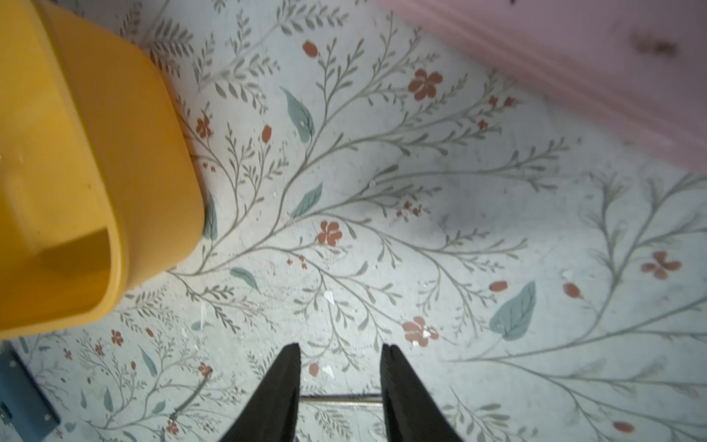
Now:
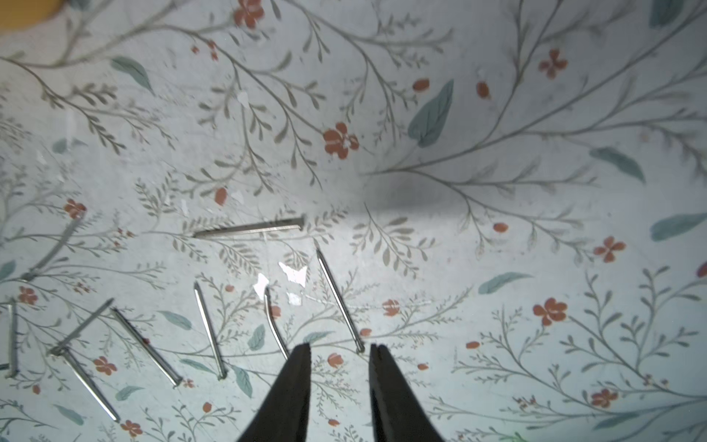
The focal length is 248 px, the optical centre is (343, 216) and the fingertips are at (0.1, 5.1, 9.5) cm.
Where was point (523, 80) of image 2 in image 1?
[623, 281]
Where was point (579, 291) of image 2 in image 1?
out of view
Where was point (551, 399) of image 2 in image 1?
out of view
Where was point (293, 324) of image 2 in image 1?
out of view
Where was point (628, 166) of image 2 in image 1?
out of view
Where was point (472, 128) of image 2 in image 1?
[566, 325]
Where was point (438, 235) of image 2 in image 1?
[540, 425]
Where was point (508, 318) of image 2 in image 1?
out of view
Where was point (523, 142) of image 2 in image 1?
[637, 340]
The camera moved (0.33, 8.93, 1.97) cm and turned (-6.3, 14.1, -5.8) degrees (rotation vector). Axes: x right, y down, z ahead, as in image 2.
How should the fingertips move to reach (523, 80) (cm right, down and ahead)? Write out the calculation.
Same point in image 1: (623, 281)
Lens distortion: small
Without the rotation = (623, 281) rotated by (6.3, -14.1, 5.8) degrees = (504, 262)
Parallax in y = 262 − 80 = 182 px
Pixels from centre = 262 − 216 = 46 px
Depth = (focal length × move down − pixels from centre × move ahead) / parallax = (248 × 8.93 − 46 × 1.97) / 182 = (2214.64 − 90.62) / 182 = 2124.02 / 182 = 11.7 cm
Right of the camera ≈ 8.6 cm
Down from the camera ≈ -6.0 cm
From the fingertips = (right, down, depth) − fingertips = (8.6, -6.0, 11.7) − (0.1, 5.1, 9.5) = (8.5, -11.1, 2.2) cm
Between the fingers? no
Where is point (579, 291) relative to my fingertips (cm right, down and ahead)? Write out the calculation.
Same point in image 1: out of view, so can't triangulate
Estimated depth ≈ 15.2 cm
Right of the camera ≈ 14.6 cm
Down from the camera ≈ 4.3 cm
From the fingertips = (right, down, depth) − fingertips = (14.6, 4.3, 15.2) − (0.1, 5.1, 9.5) = (14.5, -0.8, 5.7) cm
Between the fingers? no
